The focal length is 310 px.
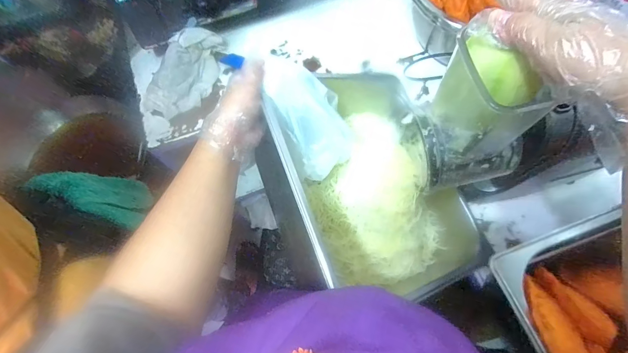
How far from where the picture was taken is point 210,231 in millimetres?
317

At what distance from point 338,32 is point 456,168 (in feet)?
1.310

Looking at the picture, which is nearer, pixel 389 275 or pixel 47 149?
pixel 389 275

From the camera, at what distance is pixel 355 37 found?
60.8cm

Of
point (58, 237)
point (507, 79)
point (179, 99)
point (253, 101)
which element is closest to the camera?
point (507, 79)

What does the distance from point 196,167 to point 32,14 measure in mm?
506

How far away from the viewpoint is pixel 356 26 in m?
0.603

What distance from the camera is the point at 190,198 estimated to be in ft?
1.050

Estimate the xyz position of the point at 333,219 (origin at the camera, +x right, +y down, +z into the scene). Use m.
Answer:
(0.029, 0.065, 0.473)

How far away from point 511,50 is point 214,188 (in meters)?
0.292

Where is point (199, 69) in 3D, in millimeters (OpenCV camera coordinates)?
(-213, -199, 585)

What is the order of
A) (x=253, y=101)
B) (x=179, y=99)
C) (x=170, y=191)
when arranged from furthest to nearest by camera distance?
(x=179, y=99) → (x=253, y=101) → (x=170, y=191)

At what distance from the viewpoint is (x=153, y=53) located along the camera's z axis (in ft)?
2.020

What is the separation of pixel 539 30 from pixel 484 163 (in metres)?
0.163

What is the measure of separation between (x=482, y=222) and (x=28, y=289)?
0.587 m

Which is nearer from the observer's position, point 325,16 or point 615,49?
point 615,49

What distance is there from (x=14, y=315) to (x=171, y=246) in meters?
0.204

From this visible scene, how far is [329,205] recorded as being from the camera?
47.8cm

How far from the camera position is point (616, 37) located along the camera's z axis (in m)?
0.181

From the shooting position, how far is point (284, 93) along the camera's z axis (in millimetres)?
400

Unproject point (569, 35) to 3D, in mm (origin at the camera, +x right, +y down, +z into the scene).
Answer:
(156, -86, 191)

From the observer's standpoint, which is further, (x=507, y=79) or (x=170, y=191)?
(x=170, y=191)

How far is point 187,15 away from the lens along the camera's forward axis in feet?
1.824
